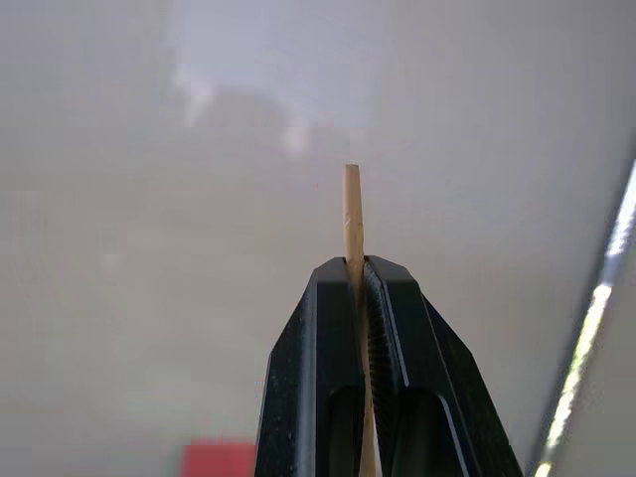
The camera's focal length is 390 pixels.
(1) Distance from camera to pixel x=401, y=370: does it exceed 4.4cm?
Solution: Yes.
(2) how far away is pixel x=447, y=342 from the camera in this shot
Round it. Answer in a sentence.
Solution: In camera coordinates, pixel x=447, y=342 has a depth of 7cm.
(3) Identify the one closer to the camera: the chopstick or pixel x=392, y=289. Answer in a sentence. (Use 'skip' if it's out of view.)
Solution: Of pixel x=392, y=289 and the chopstick, the one nearer the lens is pixel x=392, y=289.
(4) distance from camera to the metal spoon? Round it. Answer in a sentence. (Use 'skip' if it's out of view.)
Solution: skip
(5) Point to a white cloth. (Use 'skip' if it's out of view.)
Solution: skip
